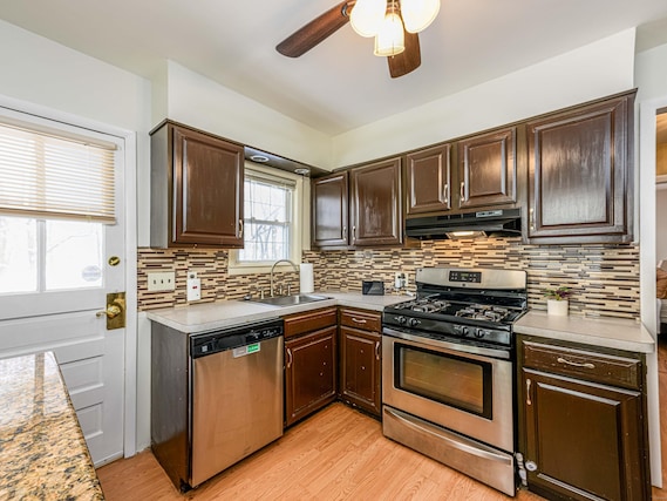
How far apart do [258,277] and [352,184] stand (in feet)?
4.04

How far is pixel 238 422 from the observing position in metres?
1.88

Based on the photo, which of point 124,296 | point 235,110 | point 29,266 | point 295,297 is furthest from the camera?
point 295,297

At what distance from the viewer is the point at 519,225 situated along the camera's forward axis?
2.12 m

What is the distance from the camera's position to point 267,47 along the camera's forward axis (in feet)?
6.17

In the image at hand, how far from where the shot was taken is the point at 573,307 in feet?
6.95

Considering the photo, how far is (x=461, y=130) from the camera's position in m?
2.48

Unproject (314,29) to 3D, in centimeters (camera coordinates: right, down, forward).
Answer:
(-9, -95, 135)

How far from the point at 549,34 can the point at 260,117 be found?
199cm

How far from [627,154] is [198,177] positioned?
253 centimetres

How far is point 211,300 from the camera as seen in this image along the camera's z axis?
8.01ft

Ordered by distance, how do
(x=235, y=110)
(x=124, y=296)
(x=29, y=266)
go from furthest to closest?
1. (x=235, y=110)
2. (x=124, y=296)
3. (x=29, y=266)

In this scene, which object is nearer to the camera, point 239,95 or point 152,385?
point 152,385

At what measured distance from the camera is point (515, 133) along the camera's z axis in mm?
2117

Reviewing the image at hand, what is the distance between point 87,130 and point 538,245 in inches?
121

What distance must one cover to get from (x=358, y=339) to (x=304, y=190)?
164 cm

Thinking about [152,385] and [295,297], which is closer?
[152,385]

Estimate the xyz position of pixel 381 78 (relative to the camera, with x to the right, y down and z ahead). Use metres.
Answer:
(0.34, -1.23, 2.25)

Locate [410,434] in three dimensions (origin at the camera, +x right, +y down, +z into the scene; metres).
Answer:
(0.51, 1.23, 2.11)

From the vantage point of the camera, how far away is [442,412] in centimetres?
200

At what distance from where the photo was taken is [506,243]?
240cm

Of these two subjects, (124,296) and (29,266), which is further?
(124,296)

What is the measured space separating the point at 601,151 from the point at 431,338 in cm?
144
